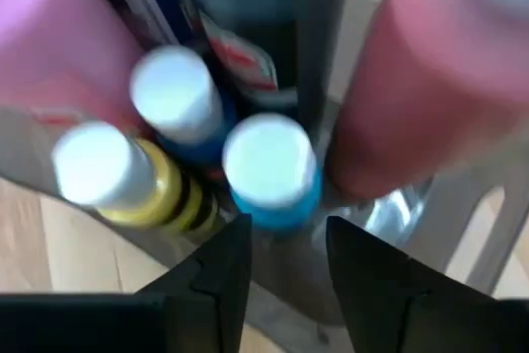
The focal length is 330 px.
- Should I advise someone starting from the yellow bottle at [121, 179] to search to the left in the image for the large pink bottle at [38, 47]?
A) yes
B) no
- A) yes
- If the yellow bottle at [121, 179] is pushed straight away from the white cap at [270, 156], which way does the yellow bottle at [121, 179] slide in the image, right or left?
A) right
B) left
- B) left
- Sweeping the large pink bottle at [38, 47] away from the white cap at [270, 156] means moving it which way in the image, right or left?
A) left
B) right
- A) left
